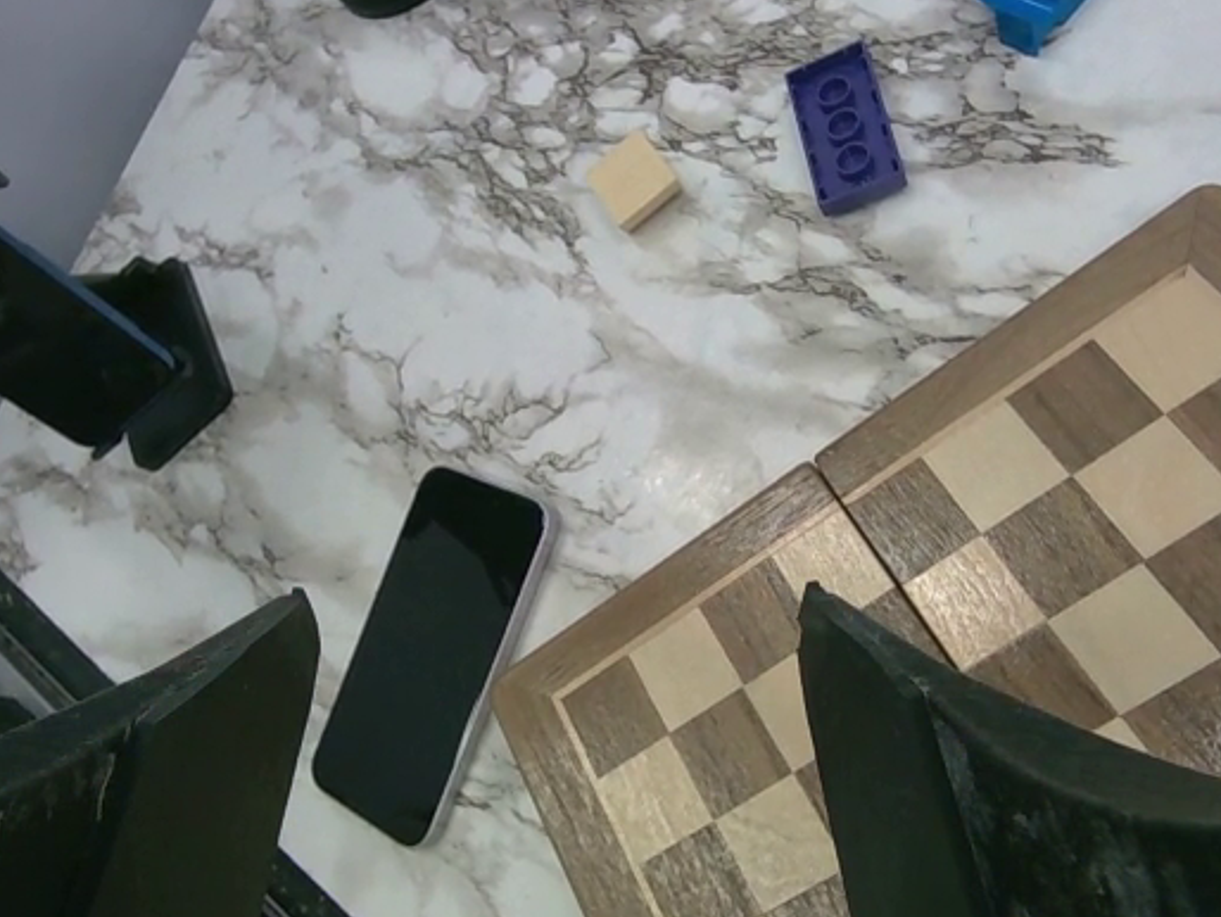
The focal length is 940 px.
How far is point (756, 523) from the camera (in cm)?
31.1
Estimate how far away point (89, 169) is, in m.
0.614
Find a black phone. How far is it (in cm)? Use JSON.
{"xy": [433, 649], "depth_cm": 37.7}
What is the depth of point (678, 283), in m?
0.379
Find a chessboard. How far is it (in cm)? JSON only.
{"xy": [1015, 469], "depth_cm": 27.8}
